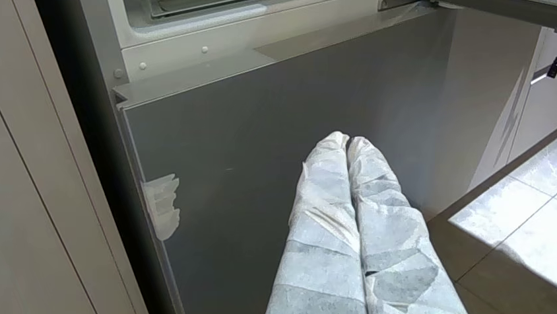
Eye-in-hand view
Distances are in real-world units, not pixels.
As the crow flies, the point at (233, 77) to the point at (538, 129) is 1.464 m.
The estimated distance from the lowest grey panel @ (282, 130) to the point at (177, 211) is 0.181 m.
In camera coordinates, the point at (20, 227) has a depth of 0.544 m.
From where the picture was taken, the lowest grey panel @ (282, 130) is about 0.621 m away.
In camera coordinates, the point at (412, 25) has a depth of 0.705 m.
